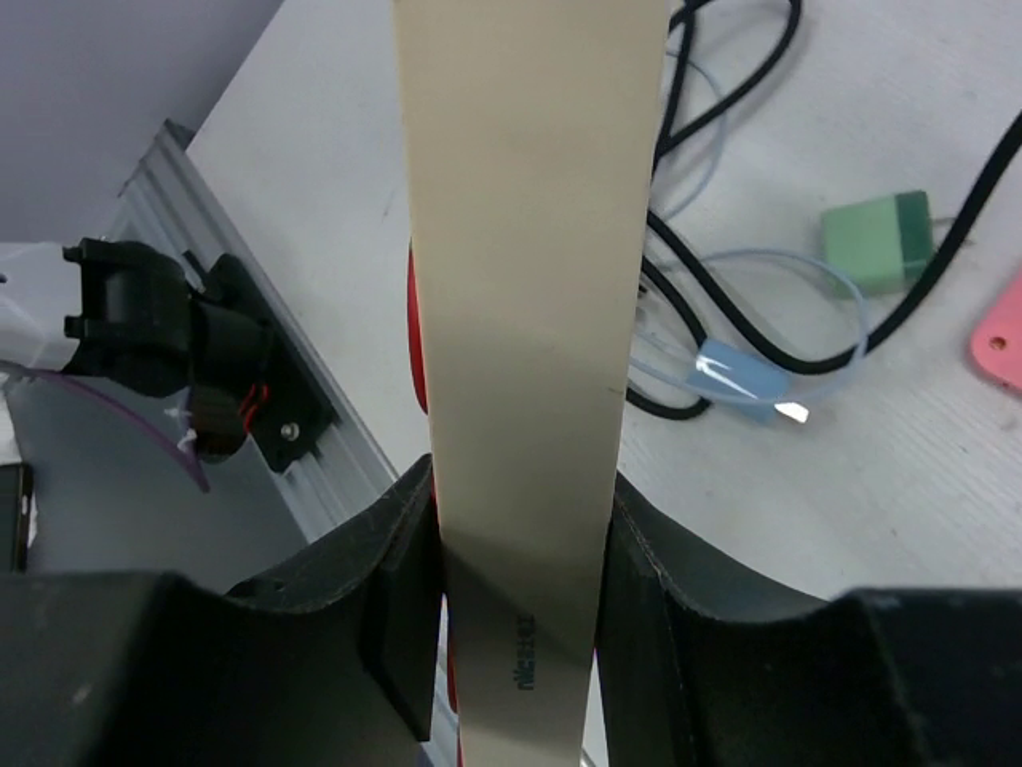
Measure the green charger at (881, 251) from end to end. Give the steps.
True span ≈ 4.3 cm
Endpoints: (871, 200), (889, 291)
Apparent span = √((889 - 871)² + (291 - 200)²) = 93 px
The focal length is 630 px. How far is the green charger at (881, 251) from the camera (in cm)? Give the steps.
Distance from the camera = focal length · true span / apparent span = 630 · 4.3 / 93 = 29.1 cm
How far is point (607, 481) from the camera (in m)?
0.096
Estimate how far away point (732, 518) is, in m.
0.325
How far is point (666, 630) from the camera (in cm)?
6.4
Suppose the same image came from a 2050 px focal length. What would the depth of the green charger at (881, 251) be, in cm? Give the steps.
Distance from the camera = focal length · true span / apparent span = 2050 · 4.3 / 93 = 94.8 cm
